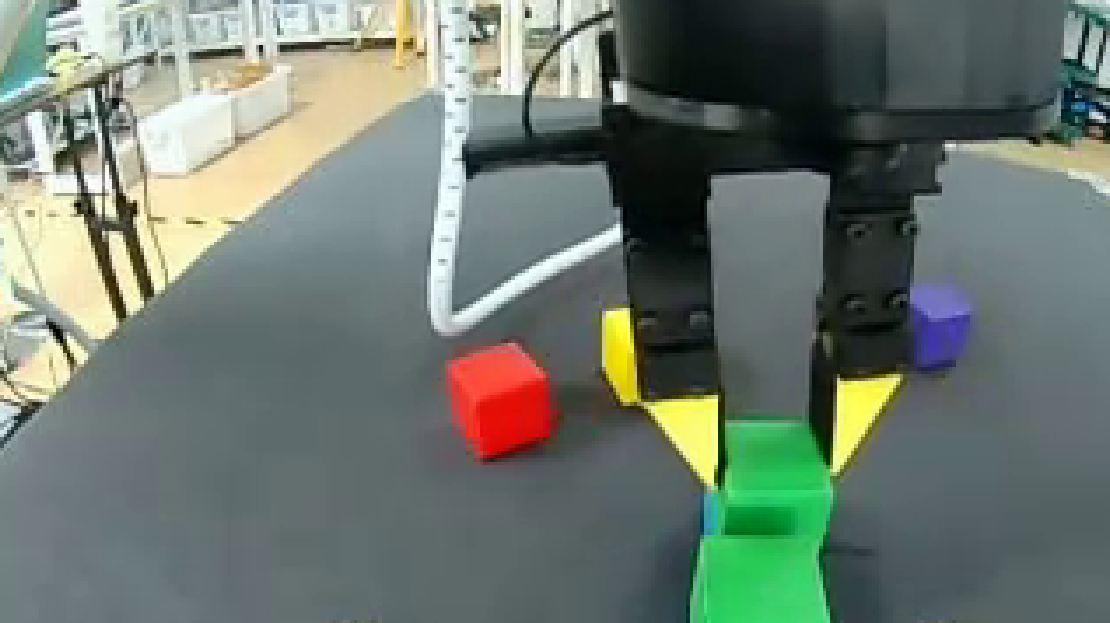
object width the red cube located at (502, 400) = 36 mm
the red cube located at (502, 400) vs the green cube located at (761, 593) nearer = the green cube
